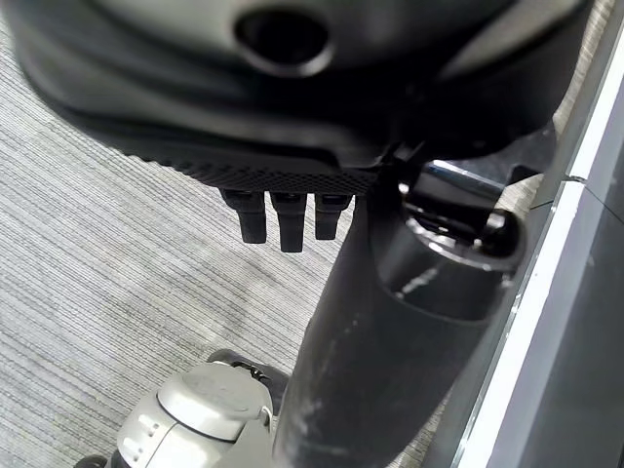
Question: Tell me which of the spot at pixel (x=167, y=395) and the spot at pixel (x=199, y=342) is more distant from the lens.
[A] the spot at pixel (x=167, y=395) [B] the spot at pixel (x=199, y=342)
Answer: [B] the spot at pixel (x=199, y=342)

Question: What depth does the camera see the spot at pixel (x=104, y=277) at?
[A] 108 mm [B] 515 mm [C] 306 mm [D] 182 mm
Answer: [B] 515 mm

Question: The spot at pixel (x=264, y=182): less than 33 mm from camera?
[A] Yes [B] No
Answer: [B] No

